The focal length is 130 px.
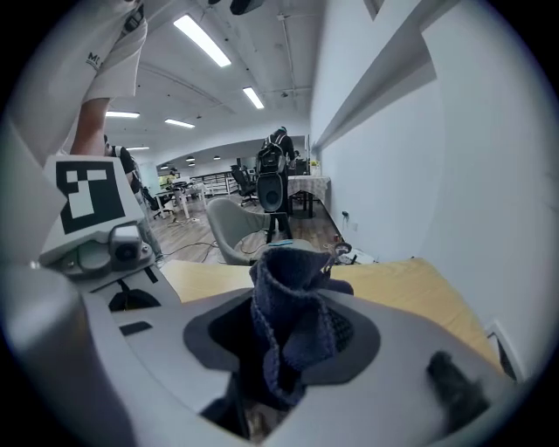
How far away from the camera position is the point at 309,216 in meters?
2.591

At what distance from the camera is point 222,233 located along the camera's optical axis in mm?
550

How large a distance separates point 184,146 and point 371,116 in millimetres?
5938

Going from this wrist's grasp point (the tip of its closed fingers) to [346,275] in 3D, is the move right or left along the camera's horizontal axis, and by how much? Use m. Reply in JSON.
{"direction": "right", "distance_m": 0.121}

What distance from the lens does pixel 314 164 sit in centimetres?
253.2

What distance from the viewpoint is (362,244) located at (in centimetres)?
103.8

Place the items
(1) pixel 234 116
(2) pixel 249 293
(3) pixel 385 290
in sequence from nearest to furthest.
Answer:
(2) pixel 249 293
(3) pixel 385 290
(1) pixel 234 116

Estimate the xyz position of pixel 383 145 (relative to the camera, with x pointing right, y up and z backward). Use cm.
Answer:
(66.6, 50.4, -65.6)

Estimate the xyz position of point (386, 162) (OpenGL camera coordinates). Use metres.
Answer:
(0.663, 0.375, -0.653)

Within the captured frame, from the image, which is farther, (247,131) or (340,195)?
(247,131)

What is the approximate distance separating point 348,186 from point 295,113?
4.121m

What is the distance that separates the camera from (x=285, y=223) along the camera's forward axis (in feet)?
3.039

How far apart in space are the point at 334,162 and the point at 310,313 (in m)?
2.304

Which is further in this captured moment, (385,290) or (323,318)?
(385,290)

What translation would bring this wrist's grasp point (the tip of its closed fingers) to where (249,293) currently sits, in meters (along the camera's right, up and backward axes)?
(-0.016, 0.000, 0.017)

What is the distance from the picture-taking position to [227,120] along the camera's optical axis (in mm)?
3767

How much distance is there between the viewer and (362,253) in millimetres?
777

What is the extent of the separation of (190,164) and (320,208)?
5154 millimetres

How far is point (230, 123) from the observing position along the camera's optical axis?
3813 millimetres

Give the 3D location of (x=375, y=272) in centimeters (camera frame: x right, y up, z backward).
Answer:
(17.1, -9.2, -20.0)

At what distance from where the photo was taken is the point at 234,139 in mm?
4043

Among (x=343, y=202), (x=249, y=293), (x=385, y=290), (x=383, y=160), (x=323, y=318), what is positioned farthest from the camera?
(x=343, y=202)

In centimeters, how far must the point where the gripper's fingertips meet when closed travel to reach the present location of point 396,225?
79.7

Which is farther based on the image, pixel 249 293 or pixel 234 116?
pixel 234 116

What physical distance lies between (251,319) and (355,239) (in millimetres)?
1359

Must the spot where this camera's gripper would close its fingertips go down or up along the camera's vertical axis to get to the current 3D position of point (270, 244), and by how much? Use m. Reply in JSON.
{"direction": "down", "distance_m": 0.106}

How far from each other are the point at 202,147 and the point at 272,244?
203.54 inches
